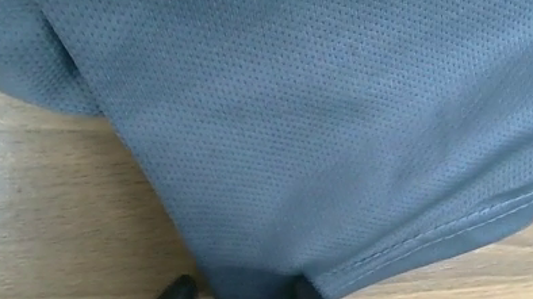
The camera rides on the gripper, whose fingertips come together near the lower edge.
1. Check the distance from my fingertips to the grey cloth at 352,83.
6.3 cm.
